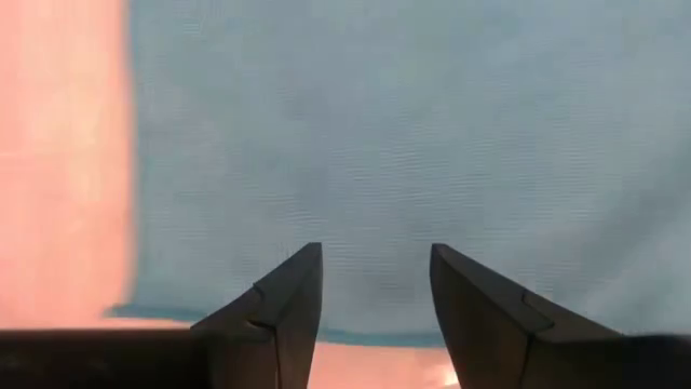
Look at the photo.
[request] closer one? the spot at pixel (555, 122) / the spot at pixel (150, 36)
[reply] spot at pixel (555, 122)
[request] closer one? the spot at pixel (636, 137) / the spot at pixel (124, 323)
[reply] spot at pixel (636, 137)
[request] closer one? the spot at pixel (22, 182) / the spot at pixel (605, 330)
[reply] spot at pixel (605, 330)
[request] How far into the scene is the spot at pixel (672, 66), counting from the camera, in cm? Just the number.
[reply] 12.5
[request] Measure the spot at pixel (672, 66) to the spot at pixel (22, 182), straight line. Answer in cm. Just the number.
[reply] 27.2
